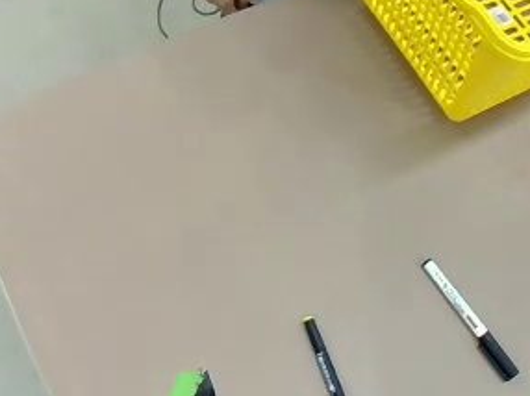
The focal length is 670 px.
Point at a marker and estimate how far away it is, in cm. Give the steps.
Location: (469, 321)
Edge pixels: (425, 261), (513, 378)
Span in the image = √((513 − 425)² + (378 − 261)²) = 146 px
Physical span ≈ 13.9 cm
Distance = focal length × physical span / span in the image = 670 × 13.9 / 146 = 63.8 cm
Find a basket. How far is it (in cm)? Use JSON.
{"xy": [408, 13], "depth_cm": 64.7}
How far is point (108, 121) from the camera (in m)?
0.628
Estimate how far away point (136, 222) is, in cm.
59.2
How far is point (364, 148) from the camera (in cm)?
67.0
